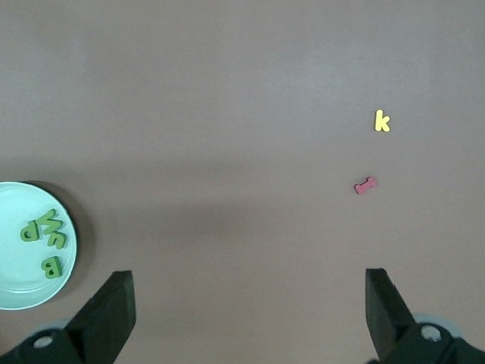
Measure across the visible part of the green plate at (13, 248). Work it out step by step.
Actual size ≈ 19.7 cm
Opposite edges: (13, 182), (13, 309)
Apparent size = 309 - 182 = 127 px
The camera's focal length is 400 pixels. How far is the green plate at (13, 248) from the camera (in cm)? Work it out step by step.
Depth = focal length × actual size / apparent size = 400 × 19.7 / 127 = 62.0 cm
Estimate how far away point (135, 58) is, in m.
0.611
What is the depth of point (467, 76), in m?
0.618
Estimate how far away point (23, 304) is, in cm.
60.2
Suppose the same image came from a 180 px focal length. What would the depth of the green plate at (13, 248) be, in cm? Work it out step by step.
Depth = focal length × actual size / apparent size = 180 × 19.7 / 127 = 27.9 cm
